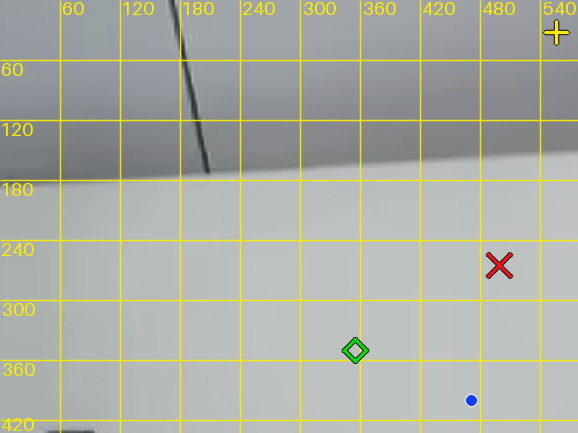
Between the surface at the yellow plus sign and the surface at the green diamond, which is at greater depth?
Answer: surface at the yellow plus sign
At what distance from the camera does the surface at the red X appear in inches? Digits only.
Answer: 20.1
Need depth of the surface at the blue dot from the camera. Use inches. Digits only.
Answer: 17.7
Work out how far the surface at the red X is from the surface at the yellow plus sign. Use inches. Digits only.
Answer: 7.1
